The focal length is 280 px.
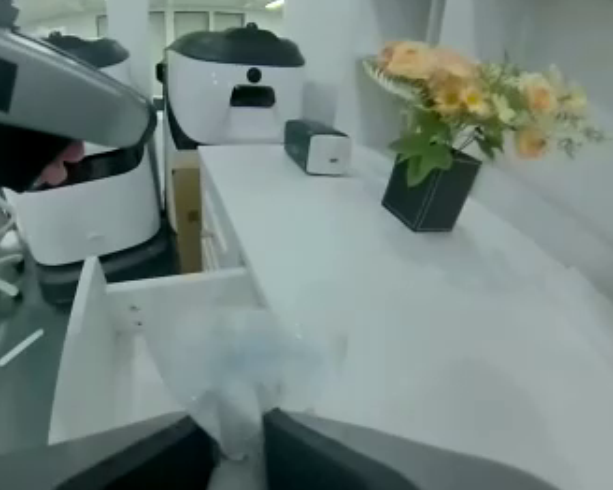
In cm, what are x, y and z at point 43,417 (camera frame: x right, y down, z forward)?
(-88.0, 60.2, 58.8)

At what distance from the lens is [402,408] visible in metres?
0.190

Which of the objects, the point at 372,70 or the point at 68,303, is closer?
the point at 372,70

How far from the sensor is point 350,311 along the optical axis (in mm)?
265

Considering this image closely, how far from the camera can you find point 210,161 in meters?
0.548

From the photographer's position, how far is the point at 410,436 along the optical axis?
0.173 metres

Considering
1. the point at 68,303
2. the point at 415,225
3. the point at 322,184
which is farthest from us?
the point at 68,303

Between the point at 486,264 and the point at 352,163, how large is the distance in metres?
0.381

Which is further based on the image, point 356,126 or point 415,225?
point 356,126

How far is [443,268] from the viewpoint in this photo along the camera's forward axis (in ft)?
1.197

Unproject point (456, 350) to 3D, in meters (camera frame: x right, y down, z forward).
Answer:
(0.145, 0.095, 0.250)

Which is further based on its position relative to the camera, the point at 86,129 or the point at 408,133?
the point at 408,133

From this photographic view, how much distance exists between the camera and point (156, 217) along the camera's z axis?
1151 millimetres

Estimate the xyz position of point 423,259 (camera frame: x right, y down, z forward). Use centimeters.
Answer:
(15.5, 1.7, 37.4)

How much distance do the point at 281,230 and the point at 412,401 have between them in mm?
243

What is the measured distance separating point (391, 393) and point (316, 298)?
0.109m

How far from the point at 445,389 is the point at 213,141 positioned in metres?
1.028

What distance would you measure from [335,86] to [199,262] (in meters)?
0.957

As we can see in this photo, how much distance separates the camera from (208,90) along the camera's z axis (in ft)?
2.942

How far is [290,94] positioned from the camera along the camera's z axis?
1.053m

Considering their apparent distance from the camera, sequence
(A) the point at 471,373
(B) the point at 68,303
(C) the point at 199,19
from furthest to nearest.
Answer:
(C) the point at 199,19 → (B) the point at 68,303 → (A) the point at 471,373

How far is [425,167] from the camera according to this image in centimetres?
33.6

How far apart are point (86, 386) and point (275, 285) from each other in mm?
205
